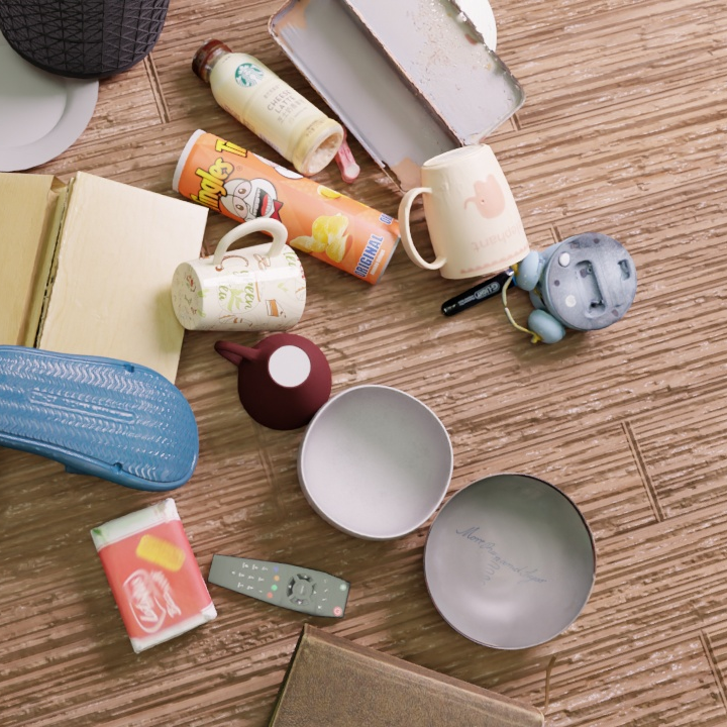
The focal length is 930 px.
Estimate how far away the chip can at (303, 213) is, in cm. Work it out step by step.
Edges: (180, 156), (392, 255)
Real size parallel to the image plane ≈ 21.8 cm
Size in pixels = √((392 - 180)² + (255 - 156)²) = 234 px
Depth = focal length × real size / size in pixels = 930 × 21.8 / 234 = 86.6 cm
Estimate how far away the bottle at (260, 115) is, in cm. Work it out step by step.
Edges: (199, 48), (333, 160)
Real size parallel to the image plane ≈ 16.6 cm
Size in pixels = √((333 - 199)² + (160 - 48)²) = 175 px
Depth = focal length × real size / size in pixels = 930 × 16.6 / 175 = 88.2 cm
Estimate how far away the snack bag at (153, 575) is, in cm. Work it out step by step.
Edges: (132, 512), (179, 635)
Real size parallel to the image plane ≈ 11.5 cm
Size in pixels = √((179 - 132)² + (635 - 512)²) = 132 px
Depth = focal length × real size / size in pixels = 930 × 11.5 / 132 = 81.0 cm
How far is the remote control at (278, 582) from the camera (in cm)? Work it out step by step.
Edges: (210, 567), (347, 601)
Real size parallel to the image plane ≈ 12.5 cm
Size in pixels = √((347 - 210)² + (601 - 567)²) = 141 px
Depth = focal length × real size / size in pixels = 930 × 12.5 / 141 = 82.4 cm
